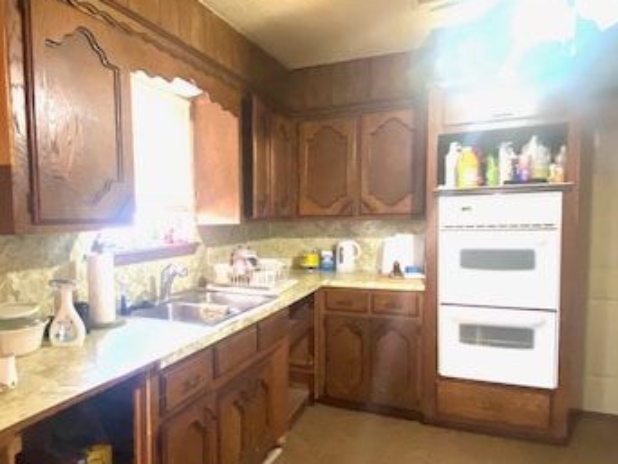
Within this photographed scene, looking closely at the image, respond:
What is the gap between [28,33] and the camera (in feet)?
3.85

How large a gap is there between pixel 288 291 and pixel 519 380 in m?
1.38

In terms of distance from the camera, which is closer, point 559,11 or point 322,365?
point 559,11

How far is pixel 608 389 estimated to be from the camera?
3.21m

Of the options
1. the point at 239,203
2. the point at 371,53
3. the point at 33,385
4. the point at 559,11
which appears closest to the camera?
the point at 33,385

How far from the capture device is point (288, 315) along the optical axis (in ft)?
8.01

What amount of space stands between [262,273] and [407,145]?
1352 mm

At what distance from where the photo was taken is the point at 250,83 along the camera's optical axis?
2.72 meters

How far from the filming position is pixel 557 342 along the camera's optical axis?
8.79ft

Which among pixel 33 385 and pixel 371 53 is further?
pixel 371 53

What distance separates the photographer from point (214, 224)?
270 cm

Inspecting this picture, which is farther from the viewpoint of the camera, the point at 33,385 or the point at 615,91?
the point at 615,91

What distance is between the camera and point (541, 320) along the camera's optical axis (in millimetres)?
2678

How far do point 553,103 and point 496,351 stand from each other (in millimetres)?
1395

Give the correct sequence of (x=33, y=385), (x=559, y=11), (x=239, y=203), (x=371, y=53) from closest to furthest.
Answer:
(x=33, y=385) < (x=559, y=11) < (x=239, y=203) < (x=371, y=53)

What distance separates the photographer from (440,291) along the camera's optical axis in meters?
2.82

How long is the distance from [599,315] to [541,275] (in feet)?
2.72

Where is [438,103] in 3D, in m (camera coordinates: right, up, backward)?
(0.70, 0.75, -2.84)

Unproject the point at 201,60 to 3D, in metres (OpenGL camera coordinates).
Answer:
(-0.58, 0.88, -2.17)

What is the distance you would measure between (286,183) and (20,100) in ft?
7.20

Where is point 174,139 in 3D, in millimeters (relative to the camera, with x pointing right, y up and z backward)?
(-818, 539, -2440)

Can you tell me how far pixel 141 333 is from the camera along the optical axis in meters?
1.55

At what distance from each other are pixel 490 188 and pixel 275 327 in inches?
58.0
